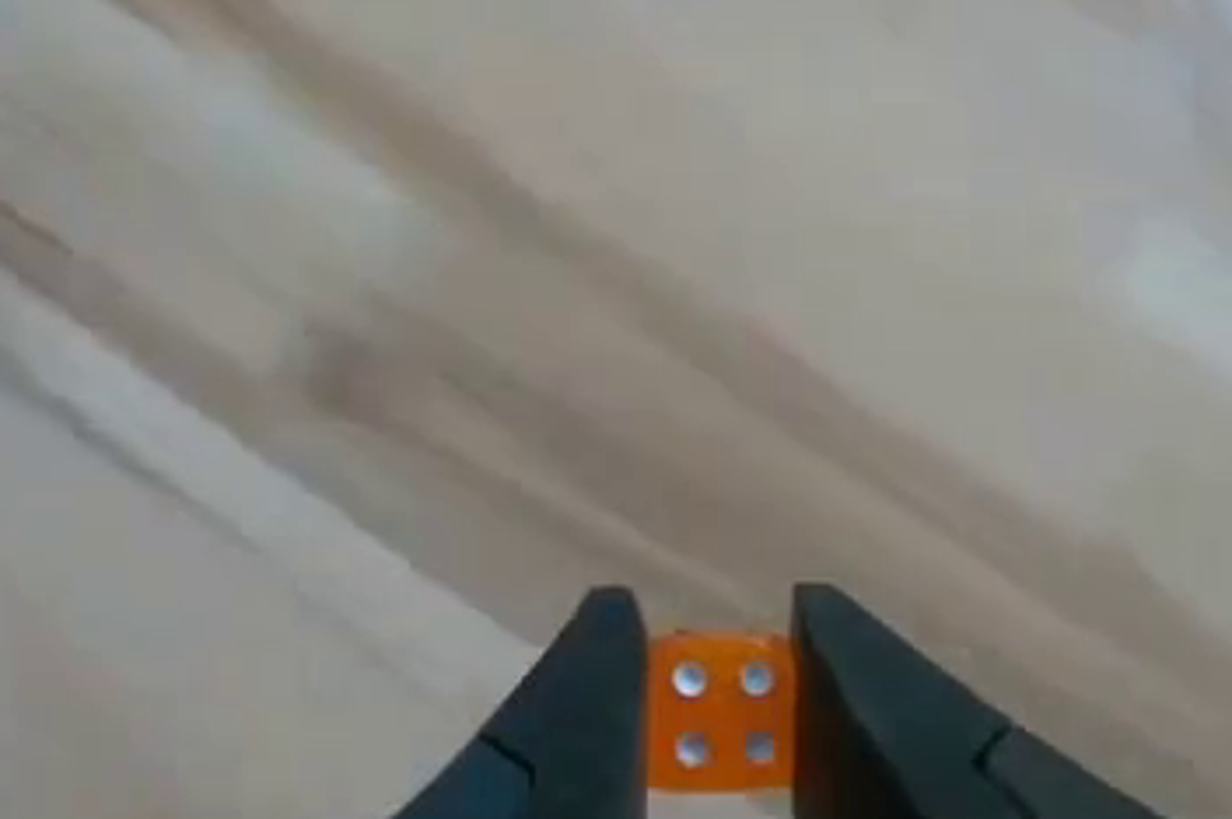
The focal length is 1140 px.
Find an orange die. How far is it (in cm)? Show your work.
Pixel: (722, 708)
Opposite edges: (722, 631), (722, 792)
Span in the image = 792 - 631 = 161 px
Real span: about 1.4 cm
Depth = focal length * real span / span in the image = 1140 * 1.4 / 161 = 9.9 cm
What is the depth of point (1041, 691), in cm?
15.3
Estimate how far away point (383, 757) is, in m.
0.151
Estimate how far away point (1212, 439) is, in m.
0.163
